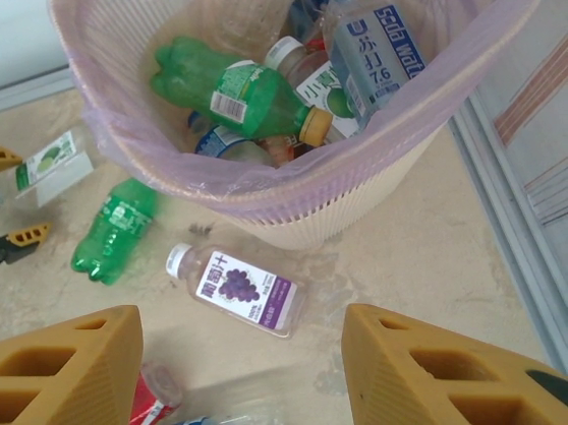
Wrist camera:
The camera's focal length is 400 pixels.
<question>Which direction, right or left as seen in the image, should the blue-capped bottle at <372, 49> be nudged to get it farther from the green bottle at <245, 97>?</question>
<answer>right</answer>
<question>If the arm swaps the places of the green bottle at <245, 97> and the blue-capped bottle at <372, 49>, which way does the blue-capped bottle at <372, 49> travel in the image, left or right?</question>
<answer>left</answer>
